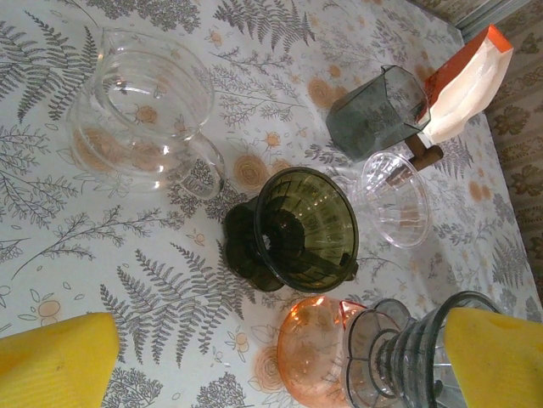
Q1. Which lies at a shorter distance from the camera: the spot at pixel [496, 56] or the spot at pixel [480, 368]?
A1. Between the spot at pixel [496, 56] and the spot at pixel [480, 368], the lens is nearest to the spot at pixel [480, 368].

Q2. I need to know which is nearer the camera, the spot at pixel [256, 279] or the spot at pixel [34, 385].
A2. In this photo, of the spot at pixel [256, 279] and the spot at pixel [34, 385], the one closer to the camera is the spot at pixel [34, 385].

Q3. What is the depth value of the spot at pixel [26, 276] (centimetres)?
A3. The image puts the spot at pixel [26, 276] at a depth of 23.2 cm.

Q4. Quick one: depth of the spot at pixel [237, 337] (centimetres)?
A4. Looking through the camera, the spot at pixel [237, 337] is about 30.1 cm away.

